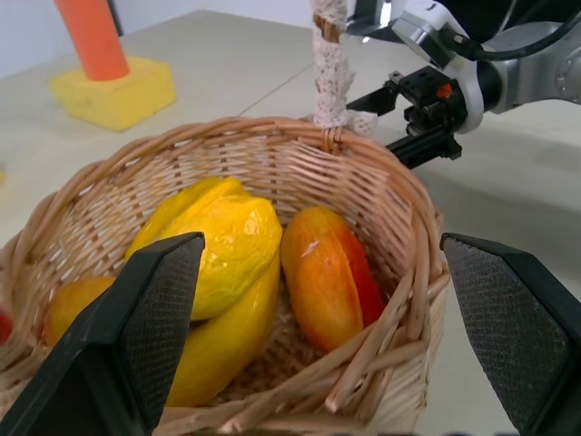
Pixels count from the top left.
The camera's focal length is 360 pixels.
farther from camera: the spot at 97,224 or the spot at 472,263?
The spot at 97,224.

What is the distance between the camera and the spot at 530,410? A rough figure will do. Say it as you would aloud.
Sixty-seven millimetres.

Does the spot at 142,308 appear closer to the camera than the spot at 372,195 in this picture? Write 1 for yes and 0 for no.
1

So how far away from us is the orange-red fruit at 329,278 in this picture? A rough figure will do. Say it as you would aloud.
One hundred eighty-five millimetres.

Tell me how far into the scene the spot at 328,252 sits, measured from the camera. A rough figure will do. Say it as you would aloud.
One hundred ninety-five millimetres.

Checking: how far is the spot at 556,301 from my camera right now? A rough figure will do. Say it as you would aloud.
Sixty-four millimetres.

